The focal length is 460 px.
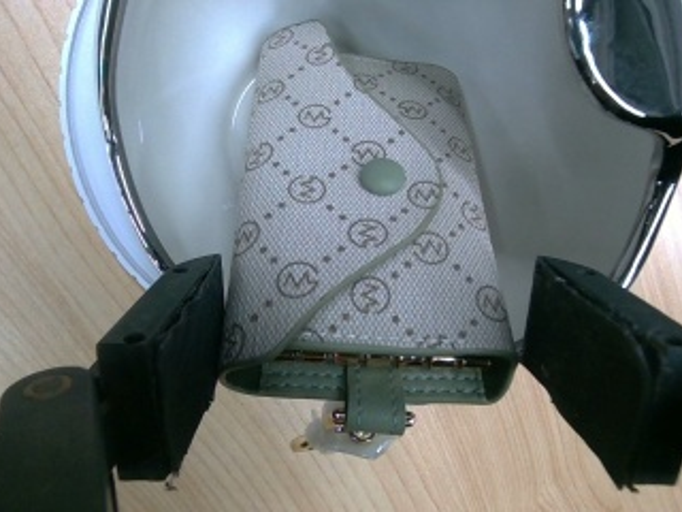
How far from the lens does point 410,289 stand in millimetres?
89

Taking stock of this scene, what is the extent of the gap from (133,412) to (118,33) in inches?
2.77

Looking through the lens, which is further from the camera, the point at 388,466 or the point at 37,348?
the point at 388,466

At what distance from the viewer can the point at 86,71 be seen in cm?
14.2

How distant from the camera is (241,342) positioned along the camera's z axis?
0.281ft

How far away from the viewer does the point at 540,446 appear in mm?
246

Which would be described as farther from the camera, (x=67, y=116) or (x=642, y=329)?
(x=67, y=116)

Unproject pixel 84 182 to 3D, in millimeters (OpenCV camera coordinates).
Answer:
(-82, -24, 147)

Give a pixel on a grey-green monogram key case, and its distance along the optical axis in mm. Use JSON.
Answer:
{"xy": [365, 237], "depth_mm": 92}

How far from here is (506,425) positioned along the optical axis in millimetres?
236

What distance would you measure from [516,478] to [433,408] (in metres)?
0.071

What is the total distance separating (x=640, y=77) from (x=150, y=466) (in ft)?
0.341

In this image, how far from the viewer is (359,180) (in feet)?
0.323

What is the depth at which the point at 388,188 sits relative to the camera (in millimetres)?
97

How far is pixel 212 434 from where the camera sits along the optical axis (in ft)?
0.608

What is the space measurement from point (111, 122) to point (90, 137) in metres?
0.058

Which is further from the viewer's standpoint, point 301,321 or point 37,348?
point 37,348

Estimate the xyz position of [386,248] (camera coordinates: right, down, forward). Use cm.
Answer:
(0.9, -0.1, 9.2)
